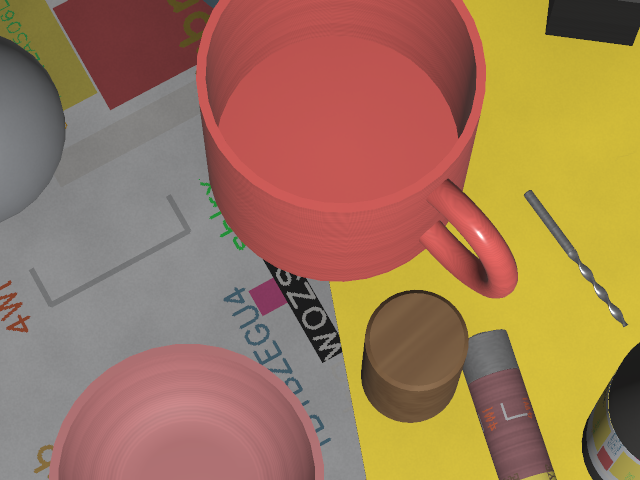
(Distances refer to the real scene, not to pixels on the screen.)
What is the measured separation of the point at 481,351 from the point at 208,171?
0.111 meters

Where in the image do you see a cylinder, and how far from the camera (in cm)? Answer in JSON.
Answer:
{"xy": [413, 355], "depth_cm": 76.1}

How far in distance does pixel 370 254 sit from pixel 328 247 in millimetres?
19

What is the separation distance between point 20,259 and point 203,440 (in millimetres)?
90

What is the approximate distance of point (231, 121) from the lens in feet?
2.743

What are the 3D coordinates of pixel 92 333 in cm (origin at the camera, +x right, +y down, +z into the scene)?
(-7.8, 3.2, 82.2)

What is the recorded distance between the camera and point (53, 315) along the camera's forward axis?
0.824 metres

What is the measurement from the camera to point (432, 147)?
83.4 centimetres

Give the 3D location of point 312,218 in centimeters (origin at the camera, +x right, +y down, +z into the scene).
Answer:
(-0.2, -0.7, 75.1)

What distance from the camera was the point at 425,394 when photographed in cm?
76.6

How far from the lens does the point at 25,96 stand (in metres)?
0.783

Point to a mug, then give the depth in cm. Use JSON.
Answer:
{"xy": [349, 136], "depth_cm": 83.5}

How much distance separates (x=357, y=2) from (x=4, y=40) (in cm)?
11.9

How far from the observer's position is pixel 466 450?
2.660ft

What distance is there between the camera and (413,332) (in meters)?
0.763

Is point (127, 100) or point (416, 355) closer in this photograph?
point (416, 355)

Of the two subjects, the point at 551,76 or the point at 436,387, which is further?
the point at 551,76

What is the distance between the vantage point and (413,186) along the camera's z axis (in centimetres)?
74.3
